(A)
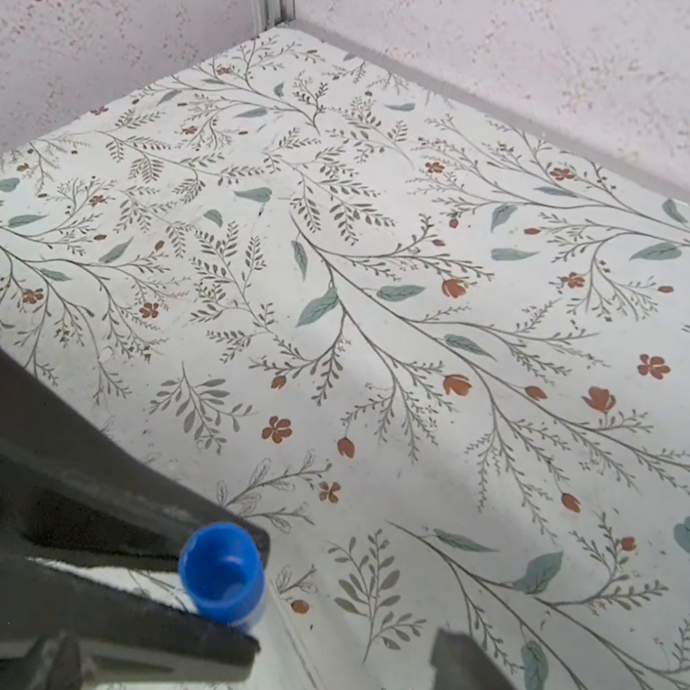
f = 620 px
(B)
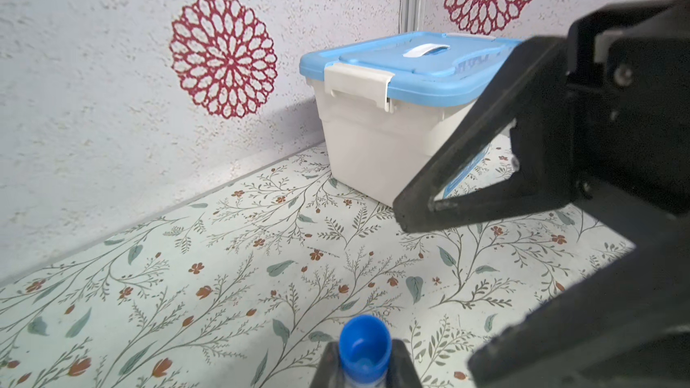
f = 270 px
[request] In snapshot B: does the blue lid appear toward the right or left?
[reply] Right
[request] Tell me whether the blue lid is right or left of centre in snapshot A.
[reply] Left
